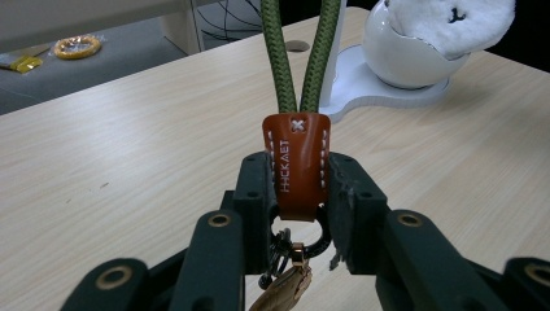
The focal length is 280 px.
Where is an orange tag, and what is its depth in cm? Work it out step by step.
Location: (296, 132)
Edges: (296, 113), (296, 219)
Span in the image = 219 - 113 = 106 px
Actual span ≈ 3.6 cm
Distance from the camera = focal length × actual span / span in the image = 280 × 3.6 / 106 = 9.5 cm
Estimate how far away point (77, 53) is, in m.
1.83
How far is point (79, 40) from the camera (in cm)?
193.8
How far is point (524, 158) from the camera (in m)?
0.31
